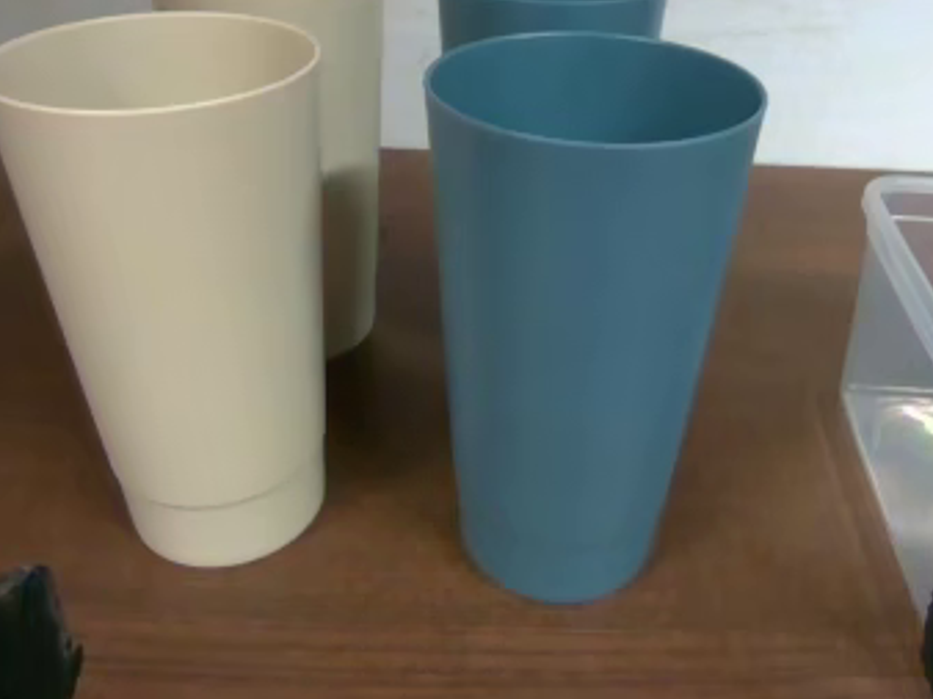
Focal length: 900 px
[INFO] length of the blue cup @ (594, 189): 7.0 inches
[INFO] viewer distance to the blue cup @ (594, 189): 8.1 inches
